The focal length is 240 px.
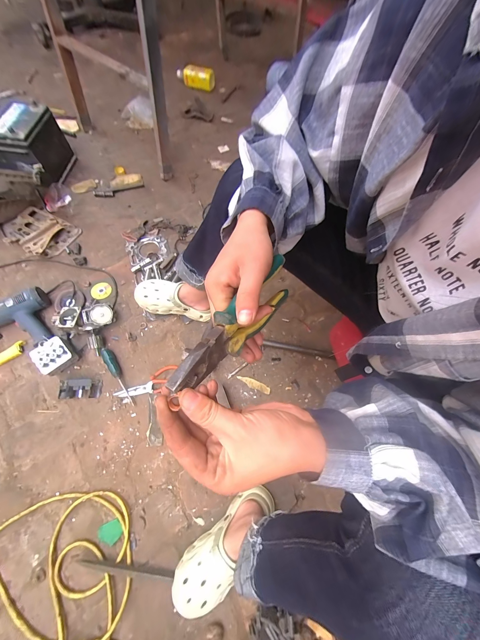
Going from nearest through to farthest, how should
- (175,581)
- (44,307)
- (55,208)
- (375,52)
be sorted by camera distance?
1. (375,52)
2. (175,581)
3. (44,307)
4. (55,208)

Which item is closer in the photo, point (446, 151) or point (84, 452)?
point (446, 151)

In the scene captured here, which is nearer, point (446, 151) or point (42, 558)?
point (446, 151)

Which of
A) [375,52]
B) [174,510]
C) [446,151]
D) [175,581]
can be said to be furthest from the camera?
[174,510]

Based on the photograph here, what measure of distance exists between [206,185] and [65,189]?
51.8 centimetres

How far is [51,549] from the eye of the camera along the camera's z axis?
531 mm

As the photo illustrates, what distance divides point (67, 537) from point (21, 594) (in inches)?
4.35

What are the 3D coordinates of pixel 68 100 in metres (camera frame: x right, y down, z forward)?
(-0.748, -0.958, 1.040)

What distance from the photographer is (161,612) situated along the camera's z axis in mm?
511

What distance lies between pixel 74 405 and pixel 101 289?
35.4 cm

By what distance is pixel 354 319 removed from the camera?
47.9 centimetres

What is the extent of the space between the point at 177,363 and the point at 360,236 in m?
0.586

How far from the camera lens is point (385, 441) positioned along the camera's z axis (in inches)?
7.95

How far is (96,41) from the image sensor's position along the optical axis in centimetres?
104.0

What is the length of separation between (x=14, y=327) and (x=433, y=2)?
0.993 m

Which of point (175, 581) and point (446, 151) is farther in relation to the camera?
point (175, 581)

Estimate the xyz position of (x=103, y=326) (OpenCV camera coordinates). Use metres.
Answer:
(-0.410, 0.019, 0.715)

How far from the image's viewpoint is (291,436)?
187 millimetres

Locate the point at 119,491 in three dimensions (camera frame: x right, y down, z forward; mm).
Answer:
(-294, 420, 583)

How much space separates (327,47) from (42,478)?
0.958 metres

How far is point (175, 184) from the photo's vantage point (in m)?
0.982

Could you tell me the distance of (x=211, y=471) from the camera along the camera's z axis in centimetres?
18.3

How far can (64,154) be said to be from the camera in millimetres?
872
